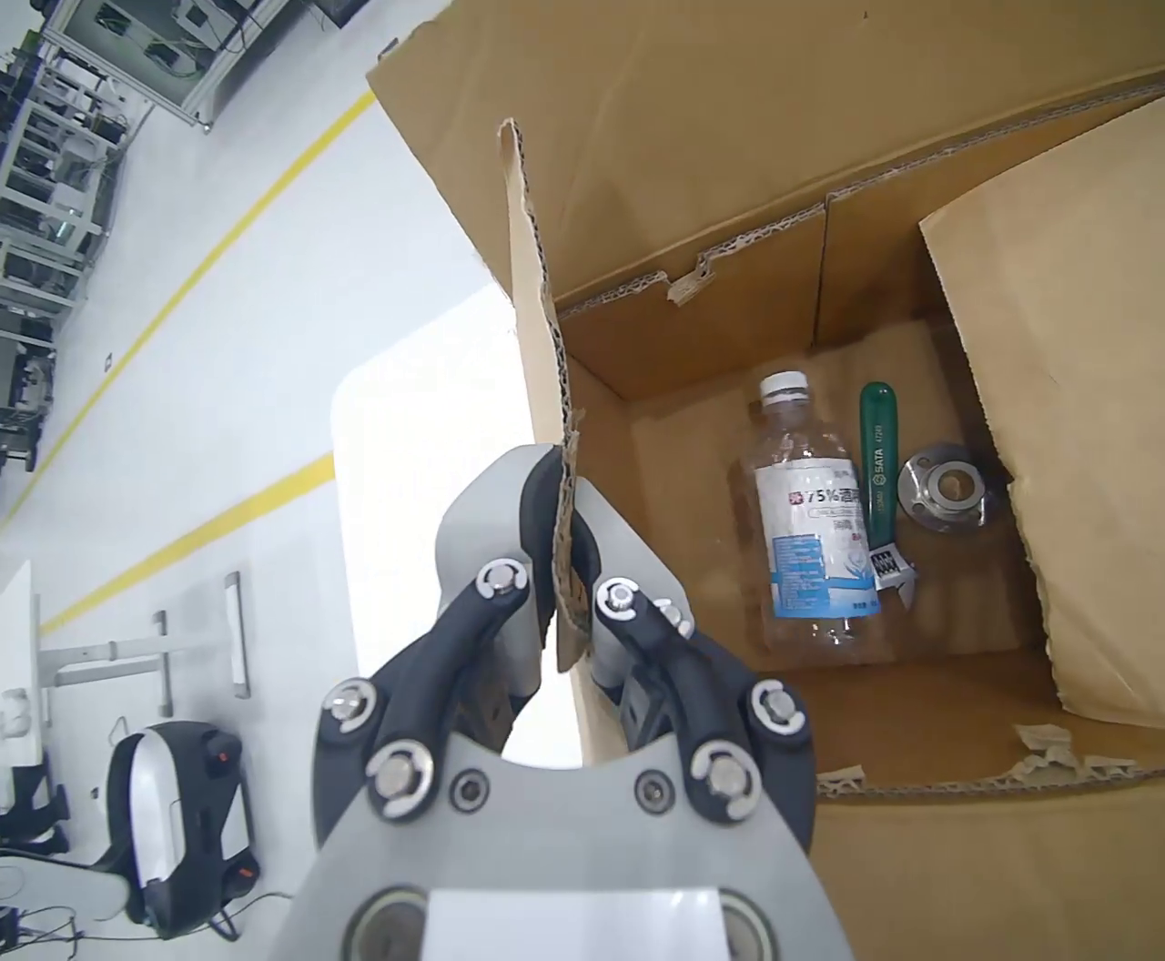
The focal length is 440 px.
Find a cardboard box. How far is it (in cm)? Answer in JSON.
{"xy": [722, 181], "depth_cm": 17.8}
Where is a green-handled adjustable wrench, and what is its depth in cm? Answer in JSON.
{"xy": [879, 405], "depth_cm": 28.5}
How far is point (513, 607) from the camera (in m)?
0.09
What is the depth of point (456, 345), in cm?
47.9
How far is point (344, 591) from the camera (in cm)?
139.4
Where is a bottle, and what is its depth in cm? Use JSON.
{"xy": [803, 469], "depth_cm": 26.3}
